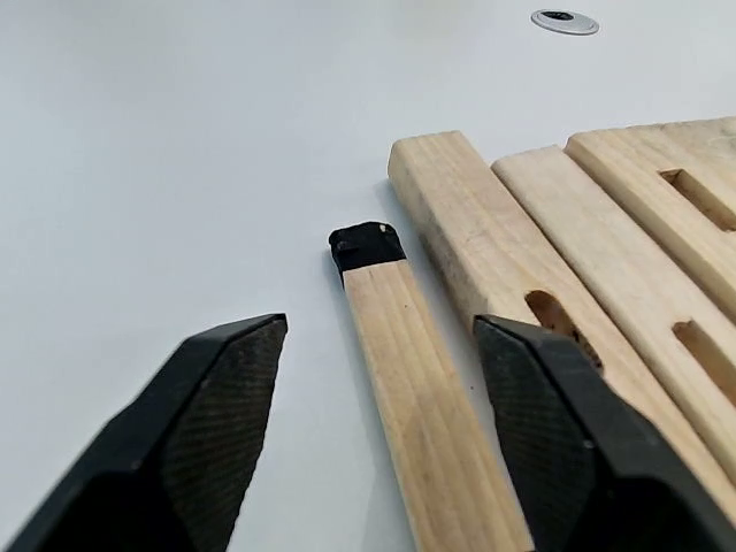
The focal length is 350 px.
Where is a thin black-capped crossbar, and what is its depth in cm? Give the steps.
Pixel: (409, 385)
Endpoints: (377, 408), (460, 381)
Span in the image = √((460 − 377)² + (408 − 381)²) = 87 px
True span ≈ 2.7 cm
Distance = focal length × true span / span in the image = 350 × 2.7 / 87 = 10.9 cm
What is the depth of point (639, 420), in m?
0.05
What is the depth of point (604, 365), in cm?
9.8
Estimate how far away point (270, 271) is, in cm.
14.1
